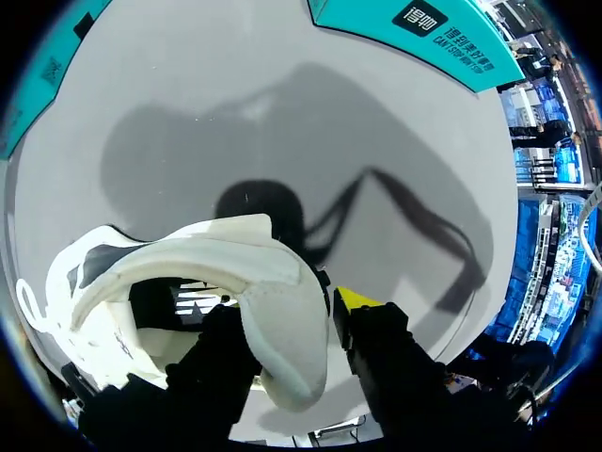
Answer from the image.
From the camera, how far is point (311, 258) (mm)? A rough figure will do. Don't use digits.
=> one hundred seventy millimetres
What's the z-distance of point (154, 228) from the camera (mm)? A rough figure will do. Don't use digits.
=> one hundred thirty-two millimetres
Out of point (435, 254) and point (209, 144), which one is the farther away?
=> point (435, 254)
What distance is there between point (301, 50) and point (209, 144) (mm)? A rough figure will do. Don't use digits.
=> one hundred thirty-three millimetres
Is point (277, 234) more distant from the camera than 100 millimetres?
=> yes
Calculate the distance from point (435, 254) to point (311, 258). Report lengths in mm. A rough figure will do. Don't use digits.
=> one hundred sixty-eight millimetres
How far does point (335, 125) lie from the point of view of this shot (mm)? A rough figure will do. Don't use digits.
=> one hundred sixty-six millimetres
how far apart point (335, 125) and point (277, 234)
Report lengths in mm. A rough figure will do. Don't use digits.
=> one hundred eight millimetres
